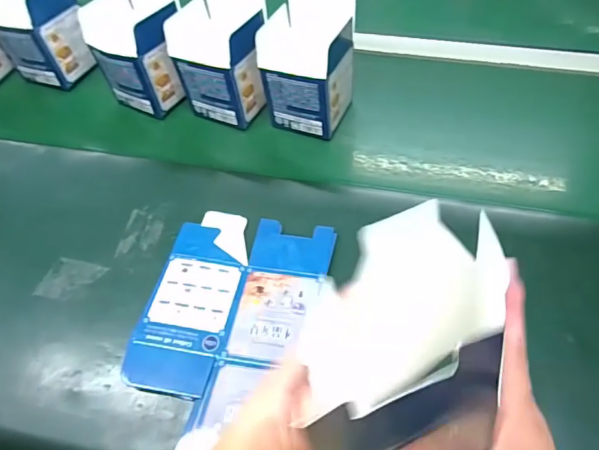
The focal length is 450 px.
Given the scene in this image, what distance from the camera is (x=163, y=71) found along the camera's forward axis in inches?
21.84

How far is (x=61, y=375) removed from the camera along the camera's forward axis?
43.3 centimetres

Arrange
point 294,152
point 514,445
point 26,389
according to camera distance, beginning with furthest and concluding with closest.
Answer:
1. point 294,152
2. point 26,389
3. point 514,445

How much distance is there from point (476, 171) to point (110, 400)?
17.08 inches

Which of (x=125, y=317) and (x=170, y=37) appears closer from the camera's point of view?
(x=125, y=317)

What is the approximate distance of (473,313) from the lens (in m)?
0.195

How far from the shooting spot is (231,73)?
0.498m

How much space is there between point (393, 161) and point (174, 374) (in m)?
0.321

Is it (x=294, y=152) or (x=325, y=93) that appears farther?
(x=294, y=152)

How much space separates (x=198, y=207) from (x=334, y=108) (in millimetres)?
196

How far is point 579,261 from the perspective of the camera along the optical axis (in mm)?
416

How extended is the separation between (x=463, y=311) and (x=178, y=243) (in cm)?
34.2

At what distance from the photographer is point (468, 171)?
1.641 ft

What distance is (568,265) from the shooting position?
418 millimetres

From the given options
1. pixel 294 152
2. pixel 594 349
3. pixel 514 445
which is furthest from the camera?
pixel 294 152

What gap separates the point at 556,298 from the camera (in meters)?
0.411

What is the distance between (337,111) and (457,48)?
1.147 ft

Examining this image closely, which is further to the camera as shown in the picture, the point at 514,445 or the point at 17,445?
the point at 17,445

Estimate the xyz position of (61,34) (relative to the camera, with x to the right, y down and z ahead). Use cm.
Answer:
(-30.5, -24.9, 59.4)

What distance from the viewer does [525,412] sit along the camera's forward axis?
0.233m

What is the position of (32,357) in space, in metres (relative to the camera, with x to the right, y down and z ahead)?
(-0.243, 0.120, 0.448)

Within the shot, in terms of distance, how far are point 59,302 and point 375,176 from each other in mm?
355

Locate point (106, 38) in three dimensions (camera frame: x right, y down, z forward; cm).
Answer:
(-23.5, -23.2, 56.0)
